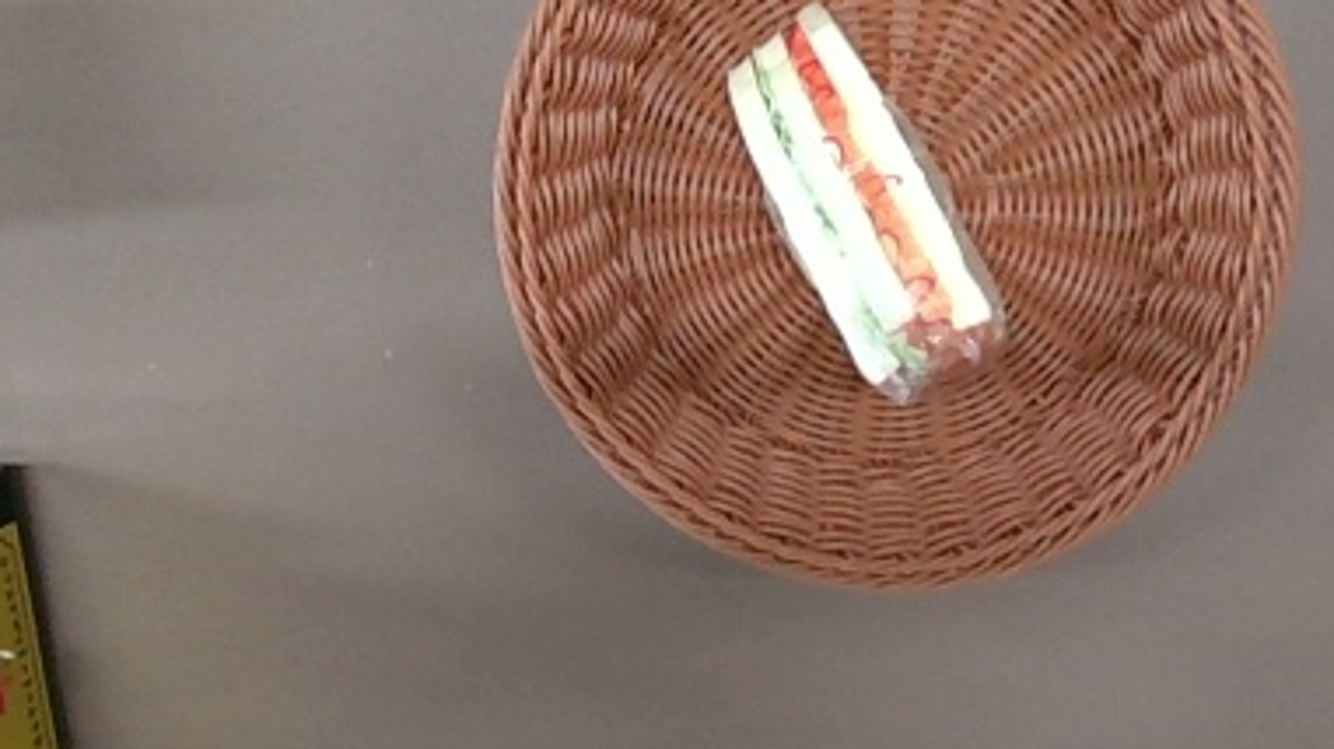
how wide is the sandwich, more than 0.1 m? Answer yes or no.
no
Compute the depth of the basket in camera coordinates. Give it in meters. Number only.
0.55
What's the distance from my viewpoint to the sandwich? Give it in meters. Number only.
0.46
